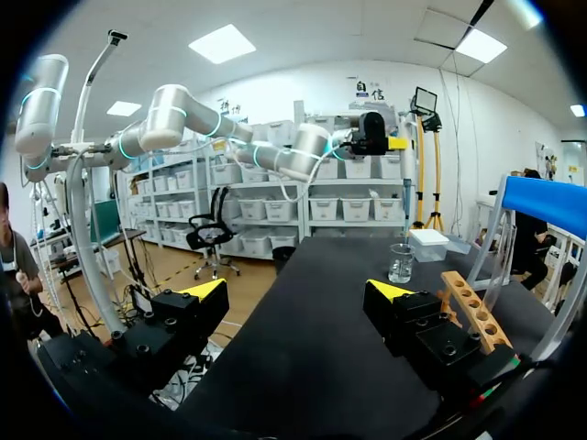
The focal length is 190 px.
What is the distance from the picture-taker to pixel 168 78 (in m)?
1.845

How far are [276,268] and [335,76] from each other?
8.109 feet

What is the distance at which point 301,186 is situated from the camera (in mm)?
1914

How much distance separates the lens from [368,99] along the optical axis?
2011mm

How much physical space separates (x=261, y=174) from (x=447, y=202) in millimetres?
2348

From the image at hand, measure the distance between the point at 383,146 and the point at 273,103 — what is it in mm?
2392

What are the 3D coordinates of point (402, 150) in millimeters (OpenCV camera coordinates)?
(218, -132, 345)

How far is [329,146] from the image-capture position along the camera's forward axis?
571 mm

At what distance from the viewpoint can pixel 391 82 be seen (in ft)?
6.159

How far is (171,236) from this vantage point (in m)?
2.625

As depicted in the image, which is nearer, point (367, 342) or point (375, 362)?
point (375, 362)

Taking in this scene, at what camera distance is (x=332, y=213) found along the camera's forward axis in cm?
190.9

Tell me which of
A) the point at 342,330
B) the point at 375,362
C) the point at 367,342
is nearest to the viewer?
the point at 375,362

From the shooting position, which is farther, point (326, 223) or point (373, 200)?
point (326, 223)

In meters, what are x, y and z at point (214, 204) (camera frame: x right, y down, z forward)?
(-0.912, -0.104, 1.993)

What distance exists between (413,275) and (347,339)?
0.276m

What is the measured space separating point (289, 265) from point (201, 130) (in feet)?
1.745

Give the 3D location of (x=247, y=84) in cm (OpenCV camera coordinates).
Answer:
(-74.4, -193.0, 234.9)

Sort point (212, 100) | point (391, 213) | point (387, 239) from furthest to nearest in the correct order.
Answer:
1. point (212, 100)
2. point (391, 213)
3. point (387, 239)

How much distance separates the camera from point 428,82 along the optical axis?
1.710m

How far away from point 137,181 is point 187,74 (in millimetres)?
2220

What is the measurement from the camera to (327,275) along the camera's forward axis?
1.576ft

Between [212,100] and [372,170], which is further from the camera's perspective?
[212,100]
